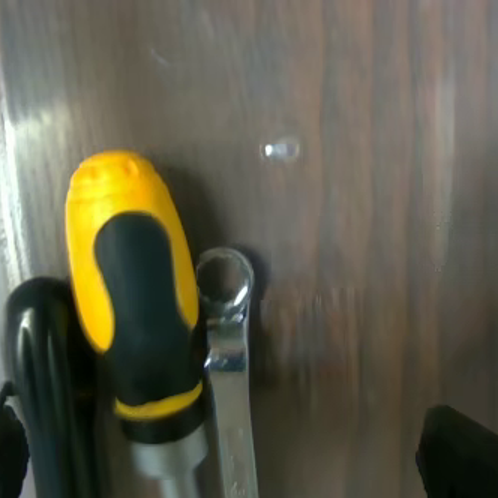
Does moving the metal wrench at (225, 270) leftward, as the camera sees it, eat into the gap between it and the yellow-and-black screwdriver at (131, 267)?
(1) no (2) yes
Answer: (2)
Imagine a barrier running down the left edge of the frame. Which would be nearer to it sideways, the yellow-and-black screwdriver at (131, 267) or the metal wrench at (225, 270)?
(1) the metal wrench (2) the yellow-and-black screwdriver
Answer: (2)
